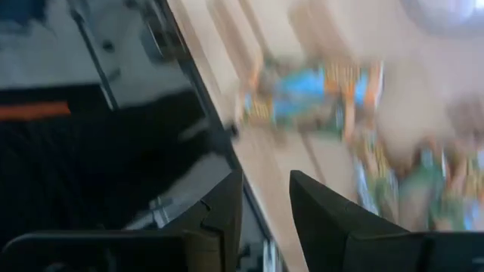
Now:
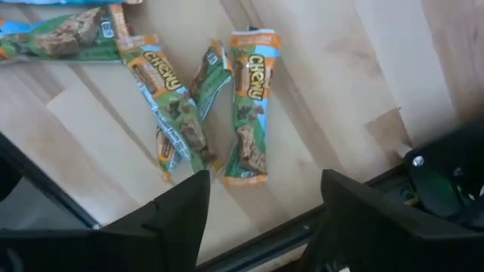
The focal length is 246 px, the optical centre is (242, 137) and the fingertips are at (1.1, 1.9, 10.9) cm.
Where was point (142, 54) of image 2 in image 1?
[366, 147]
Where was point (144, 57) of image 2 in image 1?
[367, 149]
